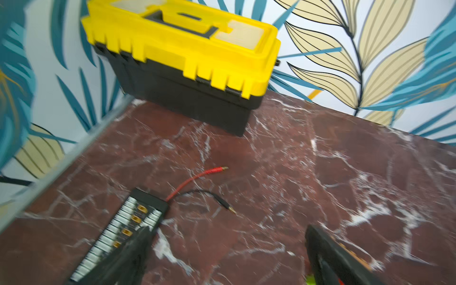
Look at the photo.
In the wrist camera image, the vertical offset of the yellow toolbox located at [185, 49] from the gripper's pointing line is 97 millimetres up.
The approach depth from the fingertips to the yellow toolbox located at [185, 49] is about 235 millimetres.
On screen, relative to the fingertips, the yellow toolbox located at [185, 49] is higher.
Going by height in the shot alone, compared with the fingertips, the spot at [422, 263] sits lower.
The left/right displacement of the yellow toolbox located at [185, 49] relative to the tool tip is 68 millimetres left.
